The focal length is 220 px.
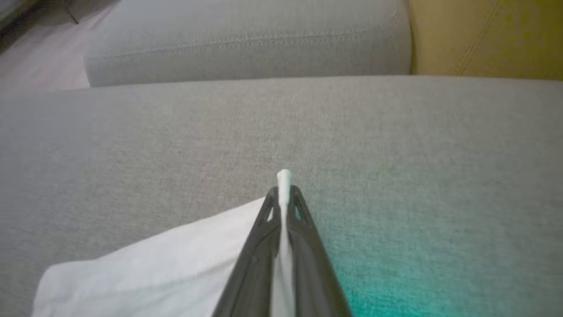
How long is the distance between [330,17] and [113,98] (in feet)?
0.889

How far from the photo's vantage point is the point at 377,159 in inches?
4.74

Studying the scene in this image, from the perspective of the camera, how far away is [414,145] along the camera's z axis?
0.123m

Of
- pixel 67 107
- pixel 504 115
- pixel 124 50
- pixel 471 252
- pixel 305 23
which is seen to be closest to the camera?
pixel 471 252

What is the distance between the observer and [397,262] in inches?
3.61

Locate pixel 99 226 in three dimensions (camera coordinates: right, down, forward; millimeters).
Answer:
(-107, 29, 124)

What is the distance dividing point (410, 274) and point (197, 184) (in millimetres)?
117

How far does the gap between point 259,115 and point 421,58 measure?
0.267 meters

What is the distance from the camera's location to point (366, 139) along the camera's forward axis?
13.0 centimetres

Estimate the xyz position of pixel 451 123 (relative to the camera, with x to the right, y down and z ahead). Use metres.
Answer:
(0.102, -0.032, 0.127)

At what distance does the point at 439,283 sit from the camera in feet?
0.280

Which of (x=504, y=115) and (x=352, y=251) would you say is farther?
(x=504, y=115)

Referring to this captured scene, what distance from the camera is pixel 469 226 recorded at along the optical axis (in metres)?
0.095

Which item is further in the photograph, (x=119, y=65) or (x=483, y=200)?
(x=119, y=65)

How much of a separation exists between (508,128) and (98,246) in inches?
9.53

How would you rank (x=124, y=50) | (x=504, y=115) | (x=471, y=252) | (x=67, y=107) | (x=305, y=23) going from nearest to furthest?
1. (x=471, y=252)
2. (x=504, y=115)
3. (x=67, y=107)
4. (x=305, y=23)
5. (x=124, y=50)

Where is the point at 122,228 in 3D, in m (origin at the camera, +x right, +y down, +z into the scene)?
(-0.090, 0.029, 0.121)

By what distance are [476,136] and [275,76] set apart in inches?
10.08

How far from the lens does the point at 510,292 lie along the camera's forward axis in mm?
80

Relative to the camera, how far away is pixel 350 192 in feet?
0.366

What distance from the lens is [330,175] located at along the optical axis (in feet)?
0.389

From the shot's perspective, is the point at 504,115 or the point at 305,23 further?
the point at 305,23

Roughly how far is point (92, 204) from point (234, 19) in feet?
0.982
